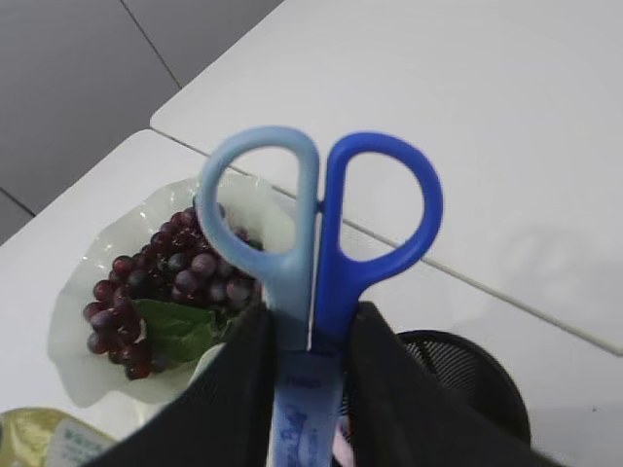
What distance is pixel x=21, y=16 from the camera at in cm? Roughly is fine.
86
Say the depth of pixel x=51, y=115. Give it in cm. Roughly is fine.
94
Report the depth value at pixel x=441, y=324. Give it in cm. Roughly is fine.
33
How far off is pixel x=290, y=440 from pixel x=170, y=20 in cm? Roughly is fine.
109
